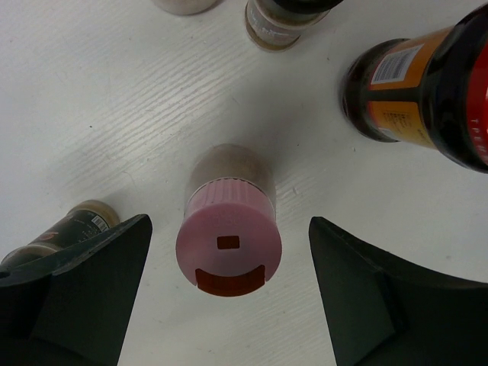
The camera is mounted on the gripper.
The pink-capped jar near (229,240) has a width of 38 millimeters.
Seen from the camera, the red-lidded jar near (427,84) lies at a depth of 115 millimeters.
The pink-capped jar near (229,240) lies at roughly 126 millimeters from the camera.
